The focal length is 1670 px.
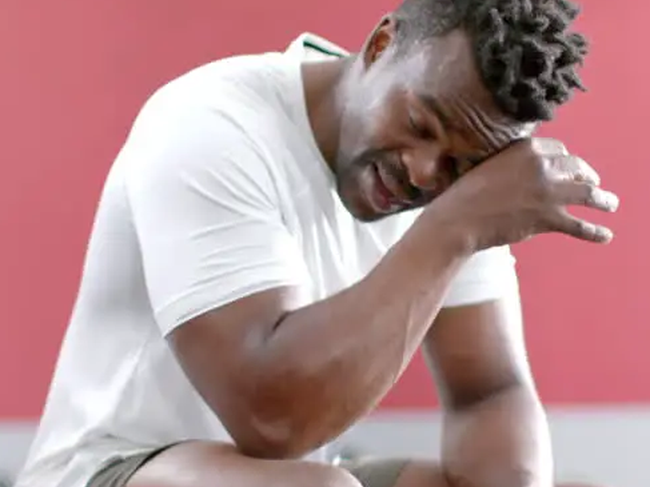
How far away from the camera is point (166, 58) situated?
12.8 ft

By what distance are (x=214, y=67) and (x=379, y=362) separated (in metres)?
0.38

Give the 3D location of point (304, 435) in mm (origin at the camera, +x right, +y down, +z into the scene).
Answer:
(-16, 149, 1293)

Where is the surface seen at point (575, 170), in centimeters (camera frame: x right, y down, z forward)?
(20, -6, 135)

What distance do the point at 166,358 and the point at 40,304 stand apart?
93.4 inches

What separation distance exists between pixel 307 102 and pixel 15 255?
7.79 feet

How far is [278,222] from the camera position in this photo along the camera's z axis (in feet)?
4.54

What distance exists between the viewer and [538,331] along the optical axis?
3776mm

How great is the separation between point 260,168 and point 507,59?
223 mm

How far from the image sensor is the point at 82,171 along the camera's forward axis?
384cm

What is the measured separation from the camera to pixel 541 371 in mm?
3749

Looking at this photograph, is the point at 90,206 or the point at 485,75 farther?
the point at 90,206

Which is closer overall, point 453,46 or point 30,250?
point 453,46

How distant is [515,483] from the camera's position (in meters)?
1.37

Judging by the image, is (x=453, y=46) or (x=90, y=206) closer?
(x=453, y=46)

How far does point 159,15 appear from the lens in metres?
3.90

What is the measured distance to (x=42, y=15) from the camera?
3.91 meters

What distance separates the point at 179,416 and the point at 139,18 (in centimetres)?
254

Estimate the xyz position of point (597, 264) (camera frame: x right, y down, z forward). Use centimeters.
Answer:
(62, 5, 379)

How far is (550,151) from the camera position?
4.45 feet

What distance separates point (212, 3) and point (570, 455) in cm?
132
